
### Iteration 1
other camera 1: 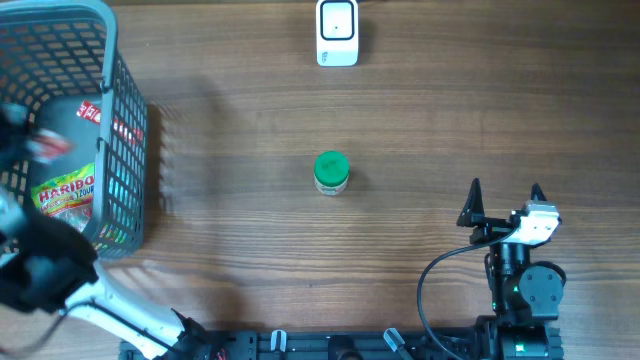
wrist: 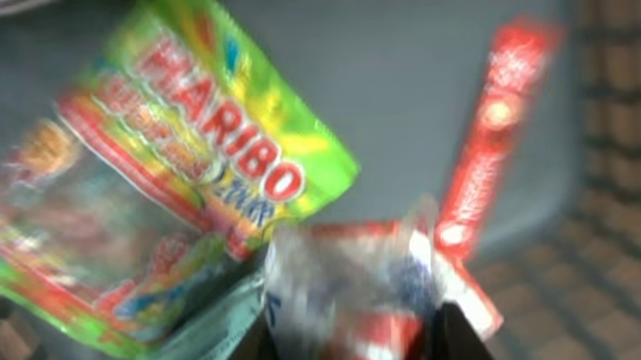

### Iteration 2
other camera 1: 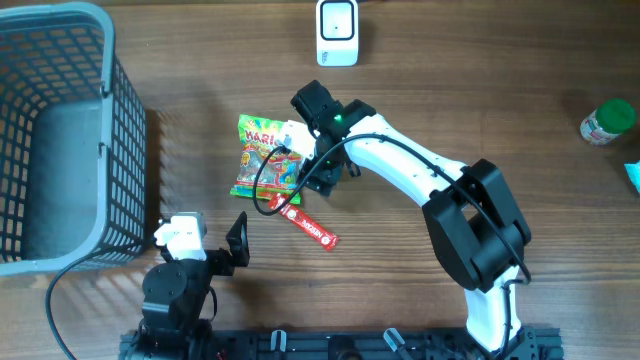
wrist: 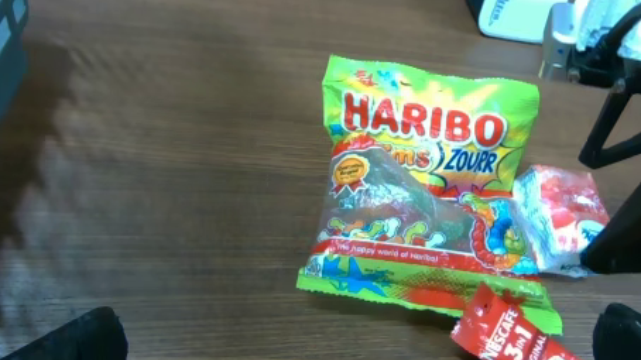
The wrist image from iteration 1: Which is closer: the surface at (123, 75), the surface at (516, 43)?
The surface at (123, 75).
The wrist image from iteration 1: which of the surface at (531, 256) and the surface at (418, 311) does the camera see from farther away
The surface at (531, 256).
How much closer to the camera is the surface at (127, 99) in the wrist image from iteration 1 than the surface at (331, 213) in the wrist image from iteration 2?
4.3 centimeters.
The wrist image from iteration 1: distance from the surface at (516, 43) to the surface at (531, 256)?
~13.4 centimeters.
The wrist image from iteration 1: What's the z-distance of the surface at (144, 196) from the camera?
~22.7 centimeters.
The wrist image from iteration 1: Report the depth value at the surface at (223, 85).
~22.2 centimeters.
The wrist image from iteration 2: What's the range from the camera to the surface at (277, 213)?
~27.8 centimeters.
